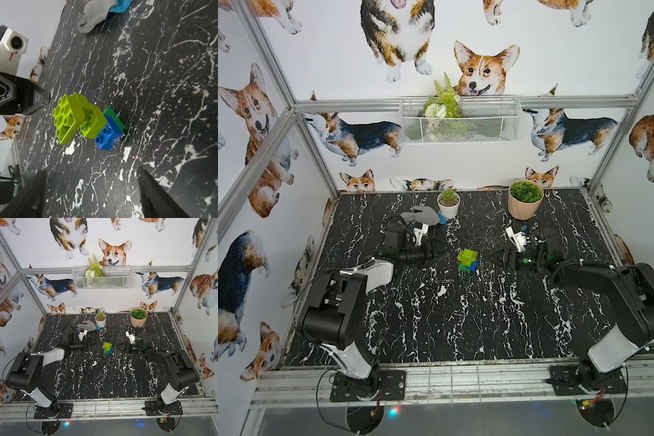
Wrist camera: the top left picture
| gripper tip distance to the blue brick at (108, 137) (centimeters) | 7.4 |
